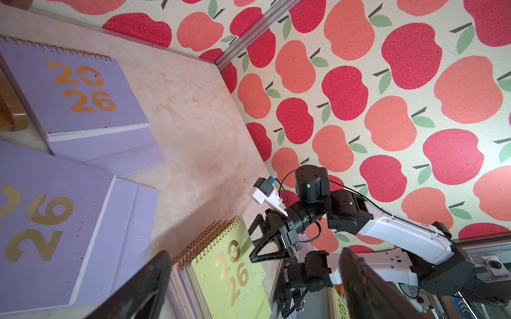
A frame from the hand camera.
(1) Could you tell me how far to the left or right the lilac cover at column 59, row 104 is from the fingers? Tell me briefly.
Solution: From here, 27.3 cm left.
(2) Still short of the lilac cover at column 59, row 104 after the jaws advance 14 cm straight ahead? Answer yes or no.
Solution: yes
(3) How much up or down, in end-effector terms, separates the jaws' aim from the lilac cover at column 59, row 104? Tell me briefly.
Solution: Nudge it 3.5 cm up.
